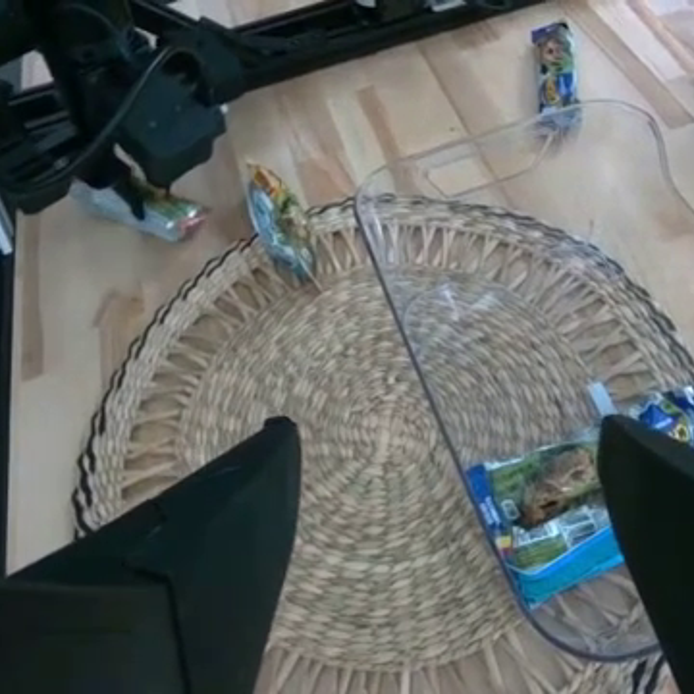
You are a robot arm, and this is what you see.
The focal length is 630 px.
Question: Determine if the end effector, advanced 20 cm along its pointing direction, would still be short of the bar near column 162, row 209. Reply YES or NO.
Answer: YES

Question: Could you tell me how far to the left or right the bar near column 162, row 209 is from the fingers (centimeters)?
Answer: 19.2 cm left

